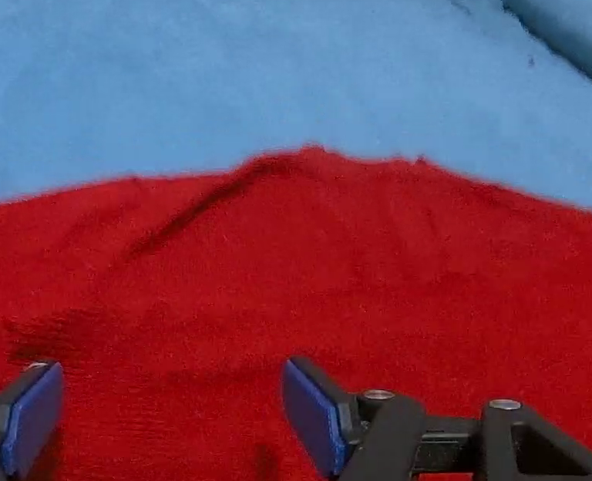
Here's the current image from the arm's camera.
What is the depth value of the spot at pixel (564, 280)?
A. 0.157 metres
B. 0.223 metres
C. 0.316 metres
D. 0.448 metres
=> C
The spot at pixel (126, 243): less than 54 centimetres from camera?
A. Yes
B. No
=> A
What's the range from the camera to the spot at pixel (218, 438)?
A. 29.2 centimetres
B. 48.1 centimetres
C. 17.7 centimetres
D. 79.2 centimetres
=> C
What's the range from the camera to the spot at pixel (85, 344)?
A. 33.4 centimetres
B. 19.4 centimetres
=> B
